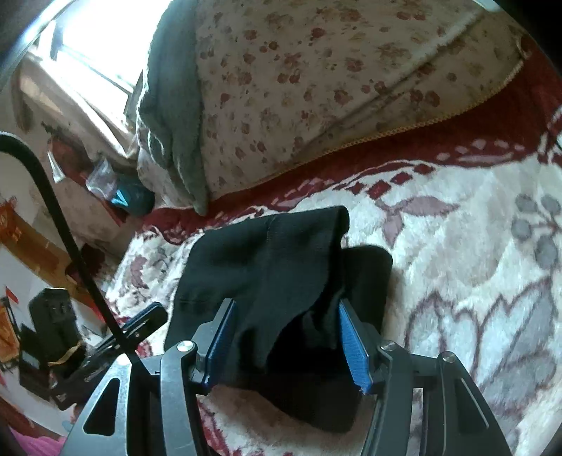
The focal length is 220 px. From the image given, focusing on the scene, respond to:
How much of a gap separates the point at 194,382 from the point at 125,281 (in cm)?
77.7

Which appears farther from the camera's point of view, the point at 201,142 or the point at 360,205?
the point at 201,142

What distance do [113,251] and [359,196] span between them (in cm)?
186.8

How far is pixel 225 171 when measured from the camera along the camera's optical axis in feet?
1.666

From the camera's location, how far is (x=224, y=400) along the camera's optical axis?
0.180 m

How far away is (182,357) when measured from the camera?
0.068 metres

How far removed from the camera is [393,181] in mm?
205

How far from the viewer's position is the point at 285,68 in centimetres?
29.5

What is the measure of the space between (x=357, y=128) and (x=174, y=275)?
1.694 feet

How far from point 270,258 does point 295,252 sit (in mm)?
22

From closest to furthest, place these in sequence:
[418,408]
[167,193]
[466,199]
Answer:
[418,408] < [466,199] < [167,193]

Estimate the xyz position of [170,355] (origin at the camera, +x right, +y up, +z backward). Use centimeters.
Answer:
(-4.4, -4.2, -6.8)

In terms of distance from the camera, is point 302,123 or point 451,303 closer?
point 451,303

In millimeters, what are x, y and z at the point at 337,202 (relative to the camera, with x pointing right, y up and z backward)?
(63, 53, -240)

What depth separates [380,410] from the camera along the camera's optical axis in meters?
0.046

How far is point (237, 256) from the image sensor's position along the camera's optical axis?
0.177m

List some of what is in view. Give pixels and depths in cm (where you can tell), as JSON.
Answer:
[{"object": "thick black cable", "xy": [53, 196]}, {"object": "pants", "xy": [267, 260], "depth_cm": 15.3}]

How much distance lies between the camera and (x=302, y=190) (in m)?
0.319
